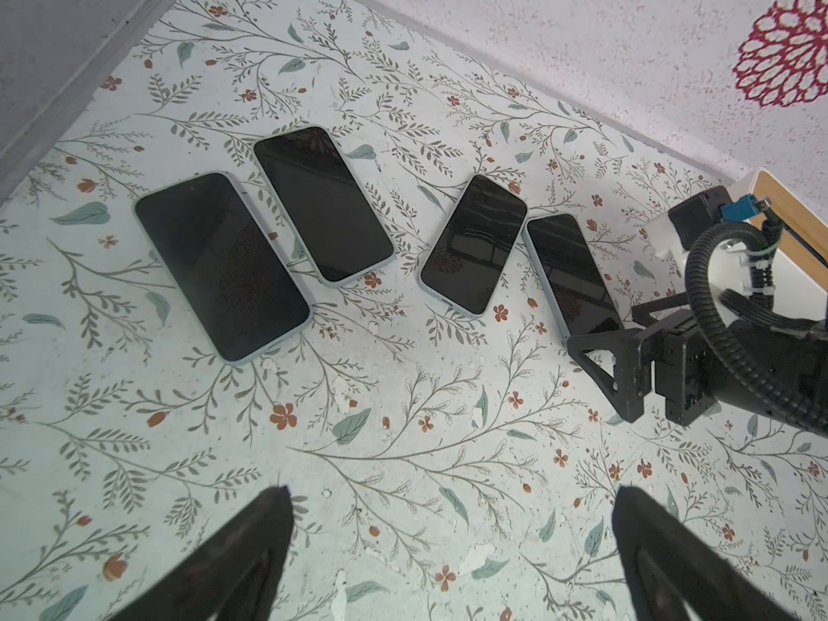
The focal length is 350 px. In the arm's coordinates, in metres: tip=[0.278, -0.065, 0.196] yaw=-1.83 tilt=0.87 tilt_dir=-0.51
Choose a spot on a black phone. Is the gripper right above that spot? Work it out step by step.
Black phone: at (463, 266)
Where the gripper would land: (377, 474)
Offset right in the image ~ 0.069 m
Offset up in the image ~ 0.172 m
Image right, in the arm's axes = (cos(yaw), sin(yaw)) = (cos(-1.83), sin(-1.83)) = (-0.256, -0.967)
Image up, in the arm's axes = (-sin(yaw), cos(yaw)) = (0.967, -0.256)
Move = offset right * image right + offset up * image up = 0.069 * (-0.256, -0.967) + 0.172 * (0.967, -0.256) = (0.149, -0.111) m
New position = tip + move = (0.278, -0.065) + (0.149, -0.111) = (0.427, -0.176) m
Length of the move = sqrt(0.149**2 + (-0.111)**2) = 0.186 m
Lined up (within 0.02 m)? 0.186 >= 0.02, so no
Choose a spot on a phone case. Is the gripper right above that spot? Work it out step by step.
Phone case: at (242, 192)
Where the gripper would land: (377, 474)
Offset right in the image ~ -0.133 m
Offset up in the image ~ 0.215 m
Image right, in the arm's axes = (cos(yaw), sin(yaw)) = (cos(-1.83), sin(-1.83)) = (-0.256, -0.967)
Image up, in the arm's axes = (-sin(yaw), cos(yaw)) = (0.967, -0.256)
Move = offset right * image right + offset up * image up = -0.133 * (-0.256, -0.967) + 0.215 * (0.967, -0.256) = (0.242, 0.074) m
New position = tip + move = (0.278, -0.065) + (0.242, 0.074) = (0.520, 0.009) m
Length of the move = sqrt(0.242**2 + 0.074**2) = 0.253 m
Lined up (within 0.02 m)? 0.253 >= 0.02, so no
